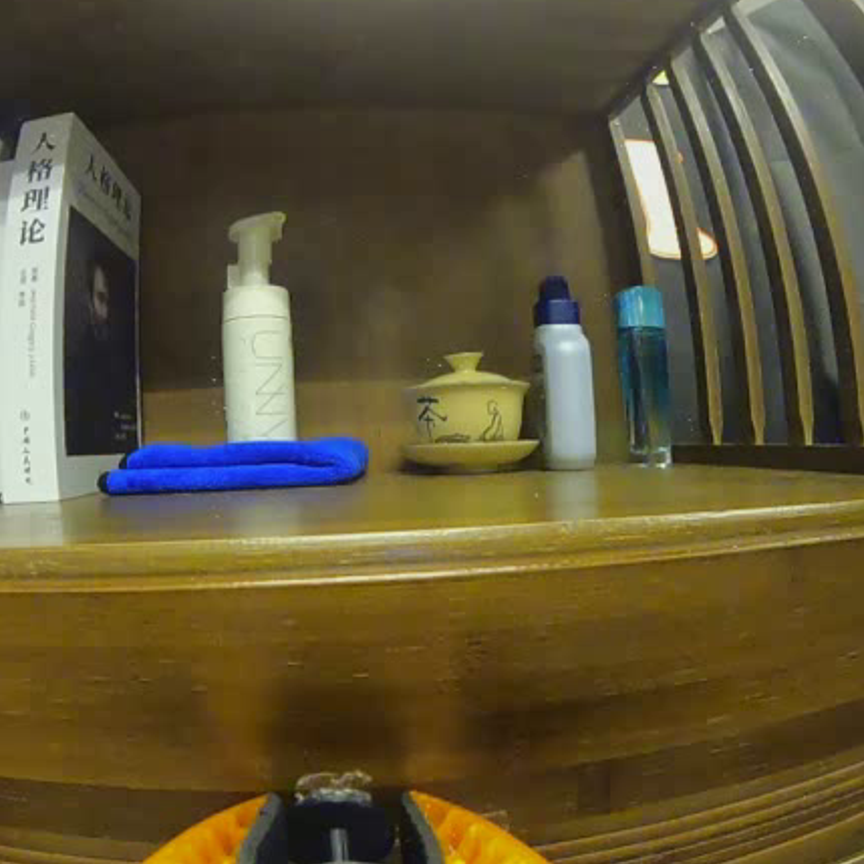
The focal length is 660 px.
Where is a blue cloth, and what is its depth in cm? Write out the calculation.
Position in the image: (252, 464)
Edges: (107, 472), (366, 459)
Apparent size = √((366 - 107)² + (472 - 459)²) = 259 px
Actual size ≈ 14.2 cm
Distance from the camera = focal length · actual size / apparent size = 660 · 14.2 / 259 = 36.2 cm
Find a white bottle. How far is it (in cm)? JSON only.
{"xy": [252, 303], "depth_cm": 38.2}
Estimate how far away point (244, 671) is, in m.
0.144
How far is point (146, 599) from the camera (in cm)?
14.2
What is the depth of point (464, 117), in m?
0.452
